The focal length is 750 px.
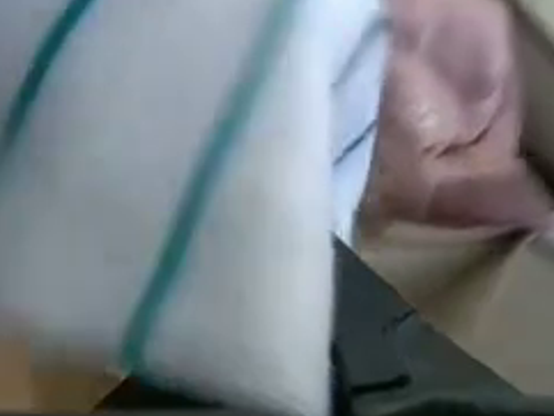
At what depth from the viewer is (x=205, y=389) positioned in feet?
0.21

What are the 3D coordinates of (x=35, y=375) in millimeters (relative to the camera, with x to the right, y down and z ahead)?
(-124, 86, 380)

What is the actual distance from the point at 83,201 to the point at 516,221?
0.27 metres

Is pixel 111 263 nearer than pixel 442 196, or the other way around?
pixel 111 263

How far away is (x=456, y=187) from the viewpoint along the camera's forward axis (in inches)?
12.59

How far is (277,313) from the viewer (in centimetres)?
7.2

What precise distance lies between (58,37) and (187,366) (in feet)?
0.13

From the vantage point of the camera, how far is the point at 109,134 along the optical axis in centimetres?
7.7

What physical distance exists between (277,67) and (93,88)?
0.02 metres

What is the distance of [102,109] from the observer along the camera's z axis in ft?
0.26

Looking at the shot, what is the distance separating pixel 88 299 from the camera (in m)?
0.07

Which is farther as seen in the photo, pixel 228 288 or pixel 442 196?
pixel 442 196

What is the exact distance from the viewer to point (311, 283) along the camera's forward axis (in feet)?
0.24

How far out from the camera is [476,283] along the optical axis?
0.32 metres

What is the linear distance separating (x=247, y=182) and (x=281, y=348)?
0.054 ft

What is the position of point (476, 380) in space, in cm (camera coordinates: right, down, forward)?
(1.7, 1.5, 6.8)

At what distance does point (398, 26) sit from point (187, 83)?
0.34 m

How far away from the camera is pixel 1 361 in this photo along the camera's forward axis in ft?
1.22

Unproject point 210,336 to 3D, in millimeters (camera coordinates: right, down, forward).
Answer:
(-6, 12, 70)
